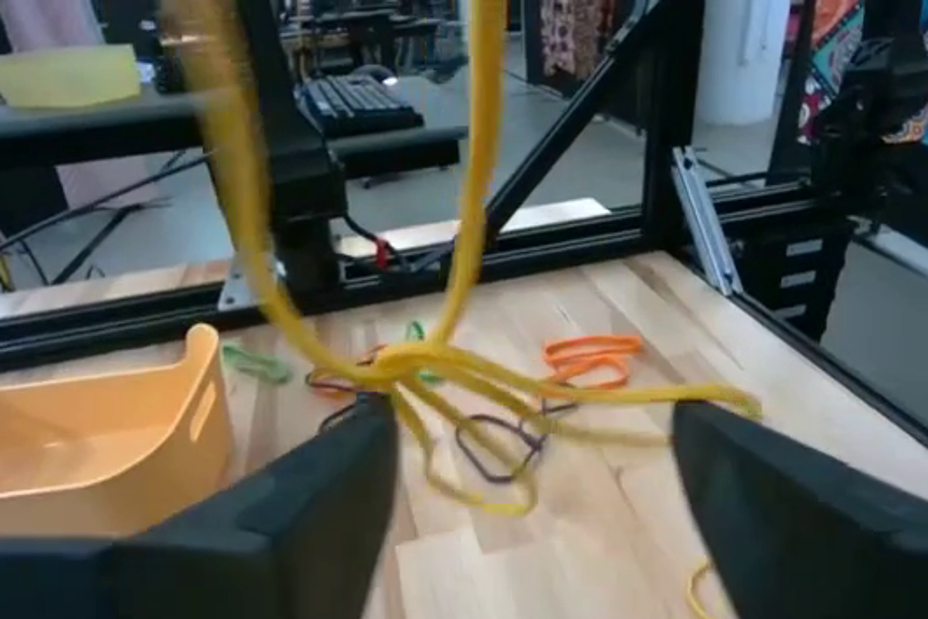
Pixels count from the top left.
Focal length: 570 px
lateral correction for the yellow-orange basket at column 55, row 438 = left
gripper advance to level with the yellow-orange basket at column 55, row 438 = 24 cm
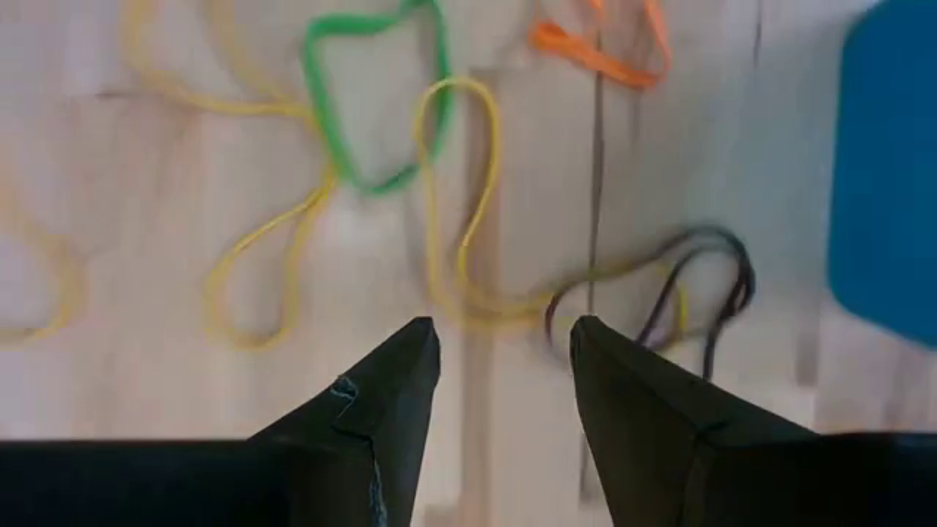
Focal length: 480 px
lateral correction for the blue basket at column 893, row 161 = right
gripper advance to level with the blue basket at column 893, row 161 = 5 cm
